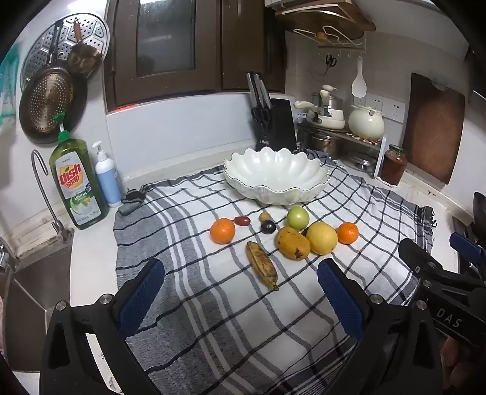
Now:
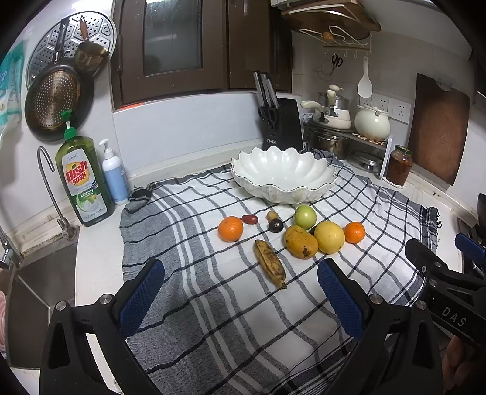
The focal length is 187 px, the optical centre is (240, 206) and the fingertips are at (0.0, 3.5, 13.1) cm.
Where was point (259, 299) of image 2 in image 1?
[251, 301]
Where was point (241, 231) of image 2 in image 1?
[233, 233]
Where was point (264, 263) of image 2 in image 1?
[256, 265]
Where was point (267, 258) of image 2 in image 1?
[259, 260]
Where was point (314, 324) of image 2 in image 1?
[307, 325]
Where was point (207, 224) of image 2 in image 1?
[199, 226]
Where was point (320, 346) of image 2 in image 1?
[313, 347]
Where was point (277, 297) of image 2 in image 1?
[269, 299]
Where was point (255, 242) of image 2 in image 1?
[247, 243]
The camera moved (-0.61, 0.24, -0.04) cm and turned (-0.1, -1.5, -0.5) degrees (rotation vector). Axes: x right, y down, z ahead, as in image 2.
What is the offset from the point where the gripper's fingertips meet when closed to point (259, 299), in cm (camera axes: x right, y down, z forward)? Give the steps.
In image 1: (251, 301)
Lens distortion: small
Corrected for the turn = (251, 301) rotated by (0.1, 1.5, 0.5) degrees = (255, 301)
Shift in x = 255 - 259 = -4 px, too small to triangulate
Depth ~ 24.5 cm
Right of the camera ~ 2.7 cm
Down from the camera ~ 13.3 cm
Offset = (right, down, depth) - fingertips = (2.7, 13.3, 24.5) - (0.0, 3.5, 13.1) = (2.7, 9.8, 11.4) cm
Would closing now pinch that exact spot? no
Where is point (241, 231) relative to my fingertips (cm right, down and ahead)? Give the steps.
In image 1: (233, 233)
Lens distortion: small
Corrected for the turn = (233, 233) rotated by (0.1, 1.5, 0.5) degrees = (238, 233)
Shift in x = 238 - 241 = -3 px, too small to triangulate
Depth ~ 33.5 cm
Right of the camera = (x - centre x) * depth / focal length = (241 - 240) * 33.5 / 187 = 0.2 cm
Down from the camera = (y - centre y) * depth / focal length = (231 - 206) * 33.5 / 187 = 4.5 cm
Offset = (right, down, depth) - fingertips = (0.2, 4.5, 33.5) - (0.0, 3.5, 13.1) = (0.2, 1.0, 20.4) cm
Would closing now pinch that exact spot? no
